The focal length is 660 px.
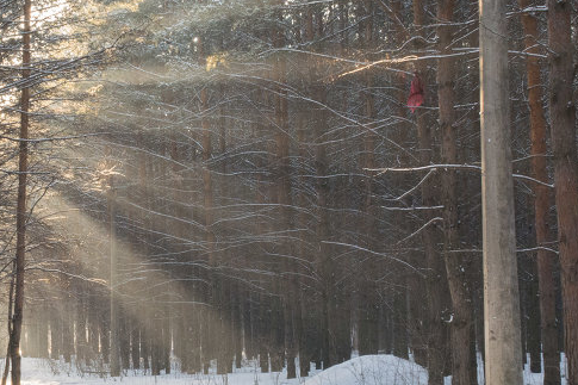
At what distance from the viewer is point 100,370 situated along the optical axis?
3065cm

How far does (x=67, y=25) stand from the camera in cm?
1432

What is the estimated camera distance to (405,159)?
66.5ft

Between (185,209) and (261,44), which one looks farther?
(185,209)

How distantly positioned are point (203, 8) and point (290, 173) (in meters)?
5.93

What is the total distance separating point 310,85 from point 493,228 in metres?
14.9

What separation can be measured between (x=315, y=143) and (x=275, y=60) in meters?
2.79

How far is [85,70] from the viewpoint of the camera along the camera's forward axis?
37.6ft

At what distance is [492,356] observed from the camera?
7.83 metres

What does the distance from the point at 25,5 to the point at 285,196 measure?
1133 centimetres

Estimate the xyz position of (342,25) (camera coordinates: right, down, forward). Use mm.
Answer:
(1450, -5004, 22090)

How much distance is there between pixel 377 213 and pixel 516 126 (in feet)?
18.4

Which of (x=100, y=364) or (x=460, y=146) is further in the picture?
(x=100, y=364)

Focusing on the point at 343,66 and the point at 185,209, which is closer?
the point at 343,66

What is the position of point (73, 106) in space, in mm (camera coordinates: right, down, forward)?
(-6602, -2594, 19948)

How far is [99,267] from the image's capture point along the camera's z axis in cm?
2851

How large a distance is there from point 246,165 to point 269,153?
9.49 feet

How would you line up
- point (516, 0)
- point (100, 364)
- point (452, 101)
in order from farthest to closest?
point (100, 364) > point (516, 0) > point (452, 101)

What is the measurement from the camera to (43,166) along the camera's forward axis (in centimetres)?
1676

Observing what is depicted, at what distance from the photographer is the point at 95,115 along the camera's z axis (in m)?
19.1

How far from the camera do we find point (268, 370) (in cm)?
2748

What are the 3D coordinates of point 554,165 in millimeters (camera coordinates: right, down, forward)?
(3576, -296, 10153)

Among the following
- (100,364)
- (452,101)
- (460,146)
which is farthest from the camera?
(100,364)
